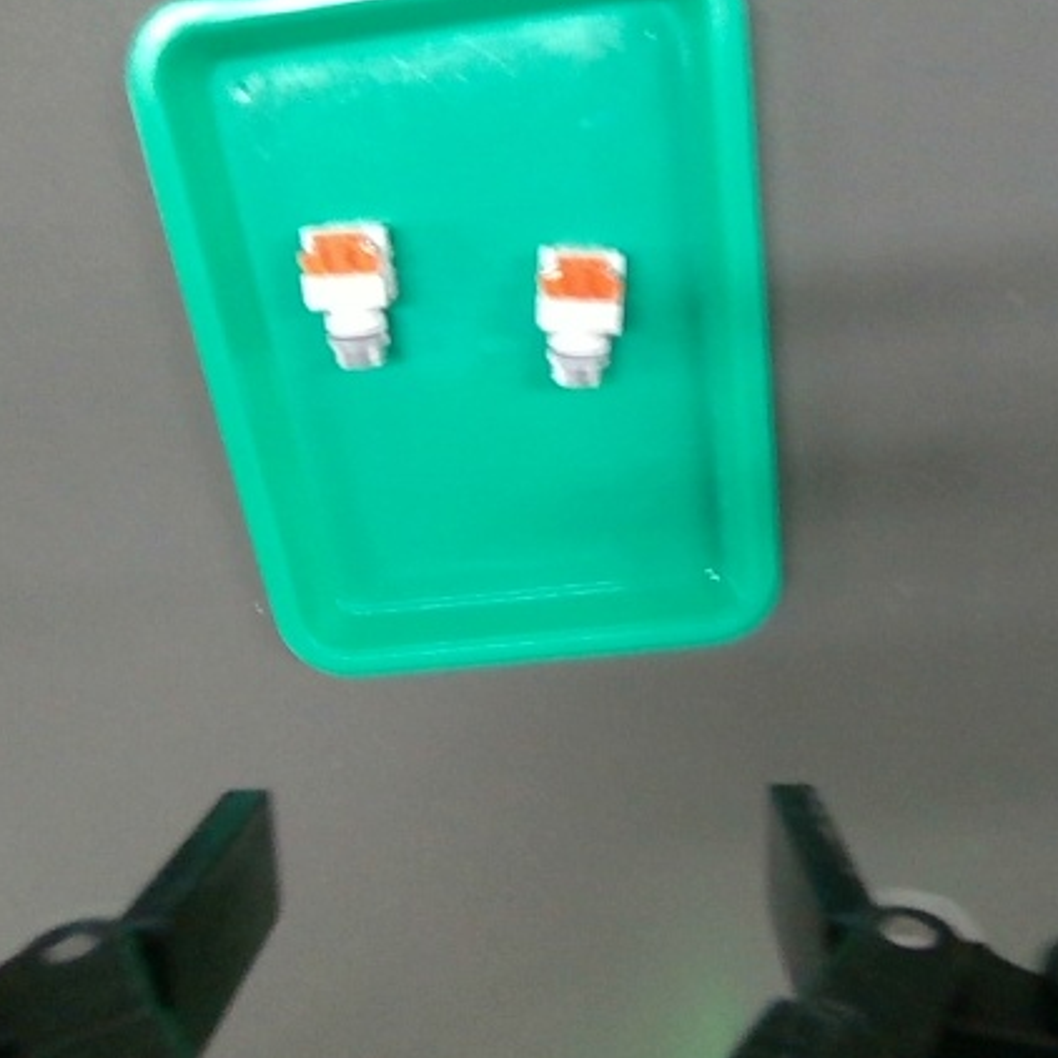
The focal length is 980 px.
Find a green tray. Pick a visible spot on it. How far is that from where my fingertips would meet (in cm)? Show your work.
Where the fingertips would meet: at (523, 862), depth ≈ 16.4 cm
Green tray: at (452, 510), depth ≈ 51.7 cm
Forward = object depth − fingertip depth = 51.7 − 16.4 = 35.3 cm
Right of the fingertips ≈ -6.0 cm
Down from the fingertips ≈ -5.4 cm
Straight-line distance = √(forward² + right² + down²) = √(35.3² + (-6.0)² + (-5.4)²) = 36.2 cm
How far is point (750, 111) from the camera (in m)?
0.411
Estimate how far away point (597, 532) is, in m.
0.518
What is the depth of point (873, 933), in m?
0.109
